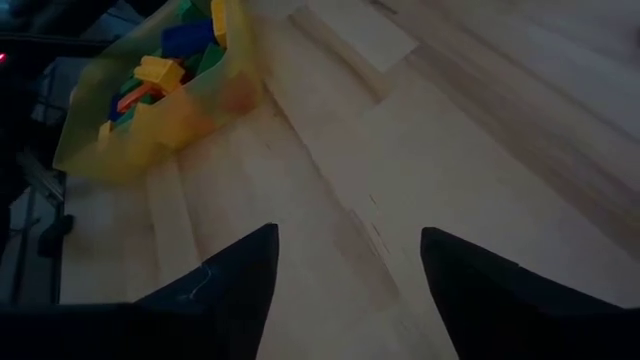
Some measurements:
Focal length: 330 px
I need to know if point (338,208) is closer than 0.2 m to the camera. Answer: no
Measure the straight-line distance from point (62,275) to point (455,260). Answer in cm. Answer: About 46.6 cm.
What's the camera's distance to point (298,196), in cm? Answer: Estimated at 27.4 cm.
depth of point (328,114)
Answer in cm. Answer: Close to 29.8 cm.
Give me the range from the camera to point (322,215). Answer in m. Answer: Around 0.256 m.
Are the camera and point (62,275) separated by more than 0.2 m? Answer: yes
